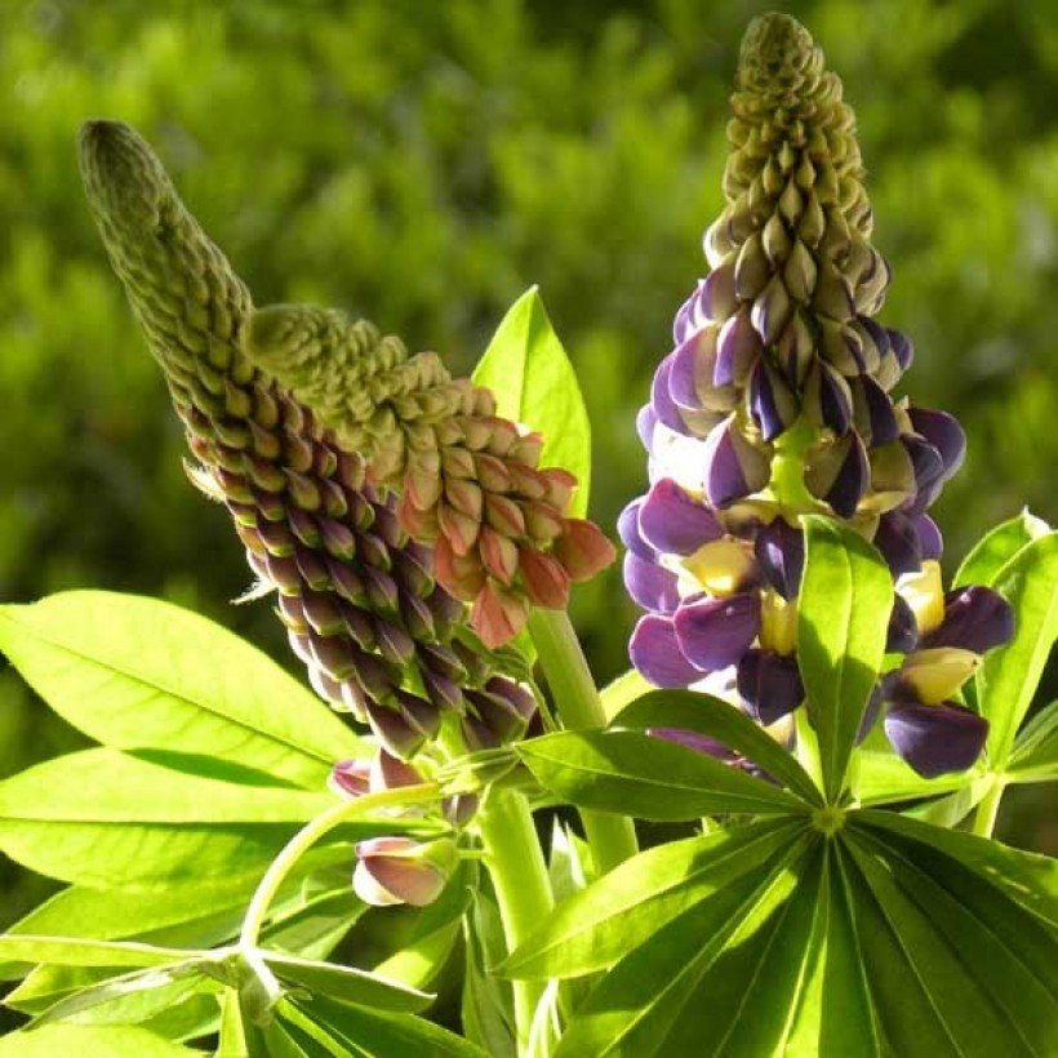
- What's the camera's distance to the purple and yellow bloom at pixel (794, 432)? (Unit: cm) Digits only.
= 57.0
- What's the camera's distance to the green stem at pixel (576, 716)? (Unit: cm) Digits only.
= 59.5
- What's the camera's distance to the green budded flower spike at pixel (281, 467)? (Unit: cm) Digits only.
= 56.5
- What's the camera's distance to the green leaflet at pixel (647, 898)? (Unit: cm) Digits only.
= 56.3
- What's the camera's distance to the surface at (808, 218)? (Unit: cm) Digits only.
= 55.8
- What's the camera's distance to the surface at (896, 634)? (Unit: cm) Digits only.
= 58.3
